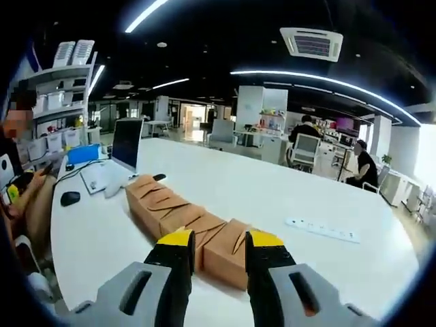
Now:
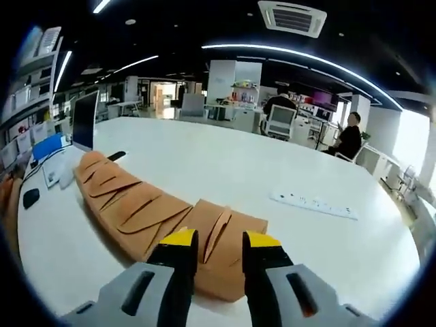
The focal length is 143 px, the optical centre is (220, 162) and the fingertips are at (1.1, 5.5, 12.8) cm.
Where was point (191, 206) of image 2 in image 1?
[226, 222]
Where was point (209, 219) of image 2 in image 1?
[237, 231]
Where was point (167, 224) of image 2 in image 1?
[209, 232]
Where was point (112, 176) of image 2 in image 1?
[166, 196]
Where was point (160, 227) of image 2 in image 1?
[204, 236]
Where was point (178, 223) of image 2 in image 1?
[215, 234]
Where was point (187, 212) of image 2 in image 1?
[223, 227]
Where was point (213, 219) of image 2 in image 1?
[239, 232]
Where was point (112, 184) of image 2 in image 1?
[168, 203]
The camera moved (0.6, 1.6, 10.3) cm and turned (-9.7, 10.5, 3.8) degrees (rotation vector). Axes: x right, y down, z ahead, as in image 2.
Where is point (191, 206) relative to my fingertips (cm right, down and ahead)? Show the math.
Same point in image 1: (226, 222)
Lens distortion: too large to triangulate
Depth ≈ 17.9 cm
Right of the camera ≈ -3.8 cm
Down from the camera ≈ 5.7 cm
Offset = (right, down, depth) - fingertips = (-3.8, 5.7, 17.9) - (1.1, 5.5, 12.8) = (-4.9, 0.2, 5.1) cm
Between the fingers? no
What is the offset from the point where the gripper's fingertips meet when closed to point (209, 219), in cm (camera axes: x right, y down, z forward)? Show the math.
Same point in image 1: (237, 231)
Lens distortion: too large to triangulate
Depth ≈ 15.7 cm
Right of the camera ≈ -1.3 cm
Down from the camera ≈ 6.5 cm
Offset = (right, down, depth) - fingertips = (-1.3, 6.5, 15.7) - (1.1, 5.5, 12.8) = (-2.4, 1.0, 2.9) cm
Between the fingers? no
